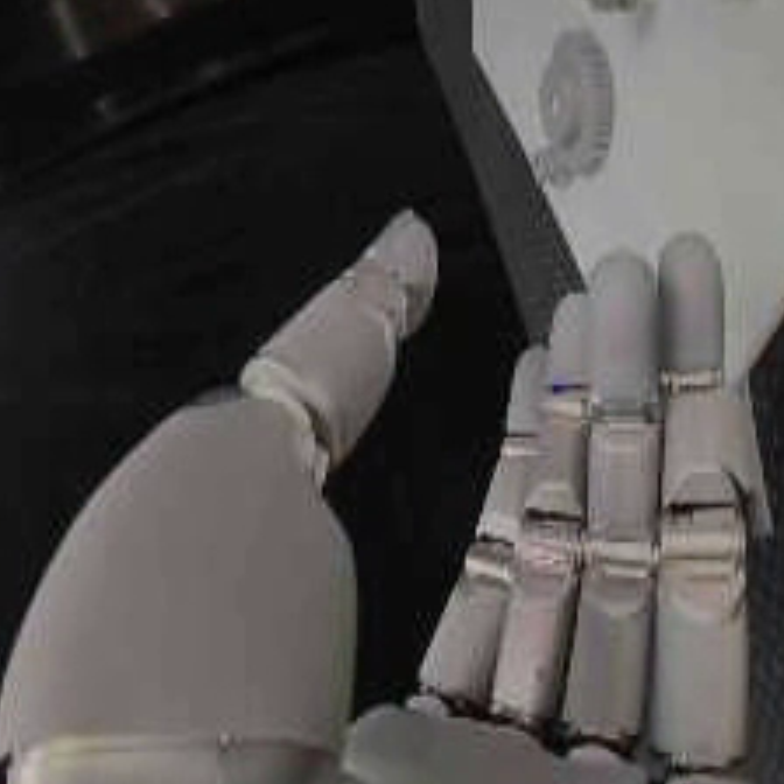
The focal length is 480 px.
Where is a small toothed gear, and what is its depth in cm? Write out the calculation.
Location: (575, 96)
Endpoints: (570, 178), (584, 29)
Apparent size = √((584 − 570)² + (178 − 29)²) = 150 px
Actual size ≈ 6.3 cm
Distance from the camera = focal length × actual size / apparent size = 480 × 6.3 / 150 = 20.2 cm
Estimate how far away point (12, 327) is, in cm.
115.7
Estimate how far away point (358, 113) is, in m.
1.266
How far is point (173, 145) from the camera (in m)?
1.334
